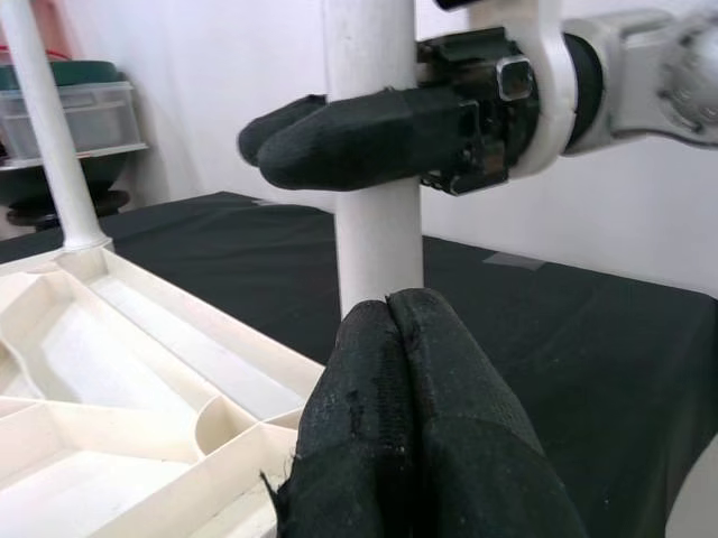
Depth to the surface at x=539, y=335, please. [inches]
About 14.9 inches.
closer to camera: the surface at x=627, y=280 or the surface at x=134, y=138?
The surface at x=627, y=280.
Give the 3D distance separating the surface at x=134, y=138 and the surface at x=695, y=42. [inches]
About 46.4 inches.
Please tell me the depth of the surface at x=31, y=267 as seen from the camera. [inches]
About 18.5 inches.
